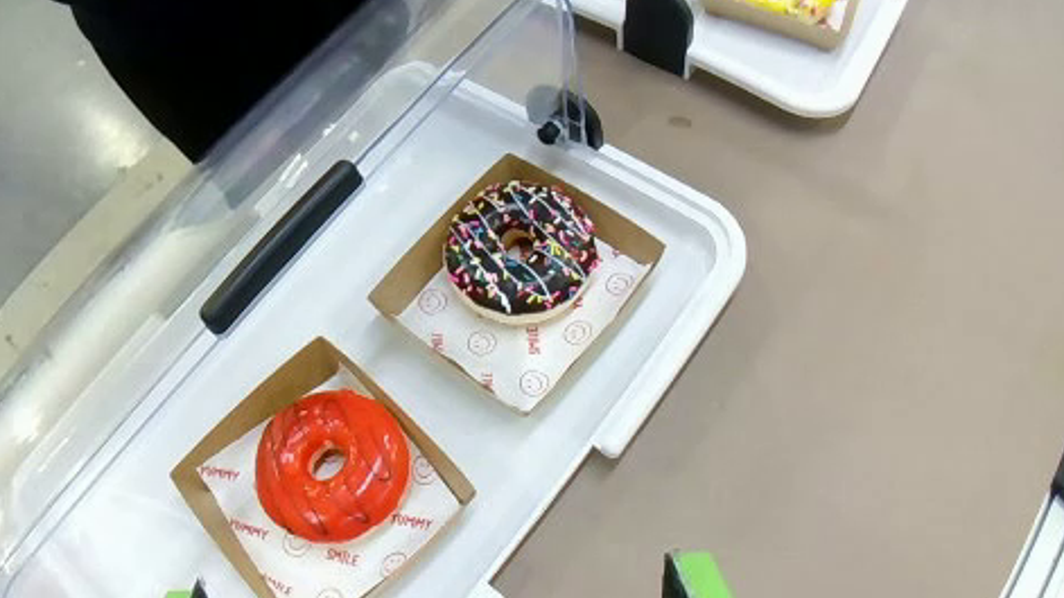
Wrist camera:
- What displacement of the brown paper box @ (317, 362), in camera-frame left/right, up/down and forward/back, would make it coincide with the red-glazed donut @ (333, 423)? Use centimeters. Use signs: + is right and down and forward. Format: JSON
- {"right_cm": 1.3, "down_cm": 3.4, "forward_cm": -3.5}
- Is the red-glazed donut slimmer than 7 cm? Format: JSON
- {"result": false}
